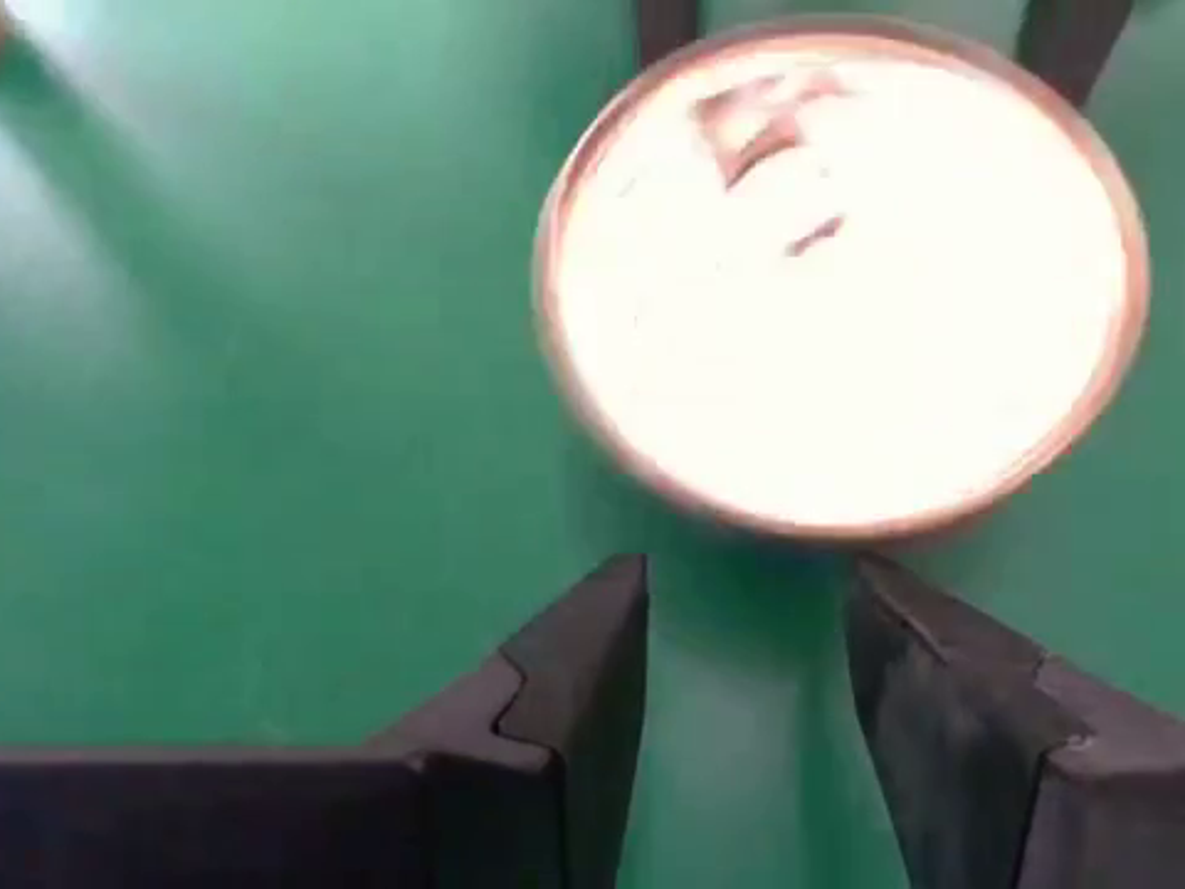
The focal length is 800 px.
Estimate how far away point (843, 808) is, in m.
0.13
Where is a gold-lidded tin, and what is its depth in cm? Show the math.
Location: (838, 245)
Edge pixels: (536, 280), (1146, 280)
Size in pixels = 1146 - 536 = 610 px
True size ≈ 8.7 cm
Distance = focal length × true size / size in pixels = 800 × 8.7 / 610 = 11.4 cm
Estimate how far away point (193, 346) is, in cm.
16.7
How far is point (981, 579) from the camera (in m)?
0.14
